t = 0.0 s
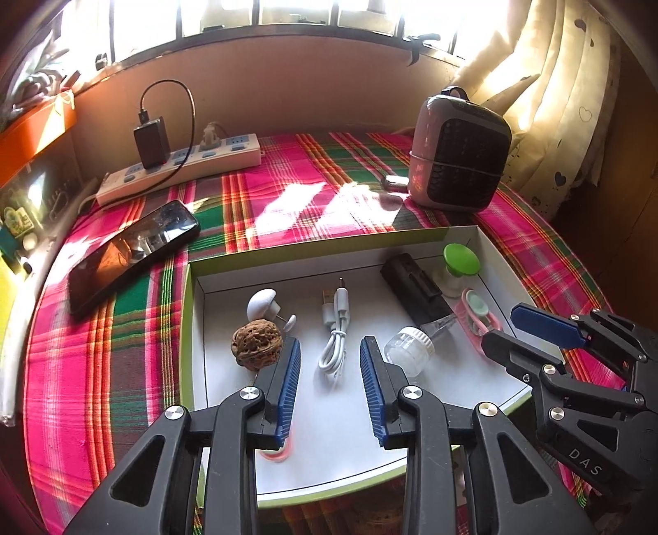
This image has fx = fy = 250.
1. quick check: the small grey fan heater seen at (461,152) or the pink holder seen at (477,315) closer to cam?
The pink holder.
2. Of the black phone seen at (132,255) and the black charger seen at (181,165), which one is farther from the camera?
The black charger.
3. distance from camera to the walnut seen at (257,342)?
Approx. 12.9 centimetres.
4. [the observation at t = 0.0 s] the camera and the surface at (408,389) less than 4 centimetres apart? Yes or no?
No.
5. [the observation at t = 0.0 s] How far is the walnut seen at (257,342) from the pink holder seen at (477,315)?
Approx. 14.8 centimetres.
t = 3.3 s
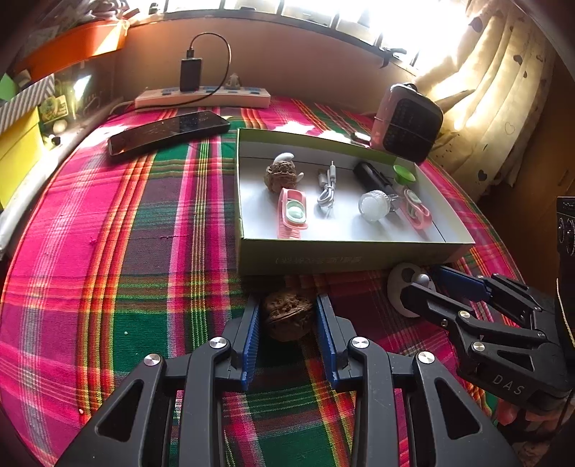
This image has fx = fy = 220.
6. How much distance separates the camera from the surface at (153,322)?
Approx. 10.5 centimetres.
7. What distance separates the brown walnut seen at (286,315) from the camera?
Approx. 10.5 centimetres.
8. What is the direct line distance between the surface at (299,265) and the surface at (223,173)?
Approx. 12.3 centimetres.
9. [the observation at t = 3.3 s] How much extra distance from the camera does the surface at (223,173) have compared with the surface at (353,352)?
Approx. 12.5 centimetres.
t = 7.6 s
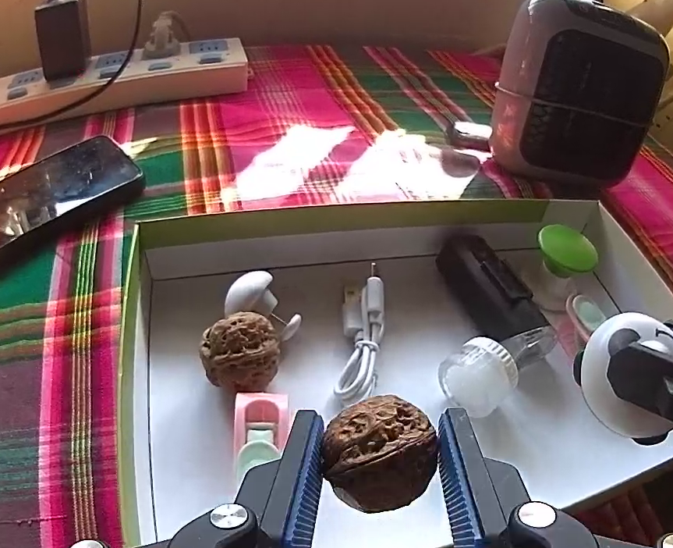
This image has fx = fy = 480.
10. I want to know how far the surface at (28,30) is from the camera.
Approx. 39.4 centimetres.
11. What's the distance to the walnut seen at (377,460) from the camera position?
Approx. 10.1 centimetres.
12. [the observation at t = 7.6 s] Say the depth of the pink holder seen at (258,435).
Approx. 14.6 centimetres.
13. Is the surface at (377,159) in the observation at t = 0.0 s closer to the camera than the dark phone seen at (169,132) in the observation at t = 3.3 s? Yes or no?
No.
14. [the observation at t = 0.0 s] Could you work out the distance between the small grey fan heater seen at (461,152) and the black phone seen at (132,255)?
Approx. 33.4 centimetres.
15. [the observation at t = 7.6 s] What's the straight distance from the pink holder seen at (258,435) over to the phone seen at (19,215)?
Approx. 19.1 centimetres.
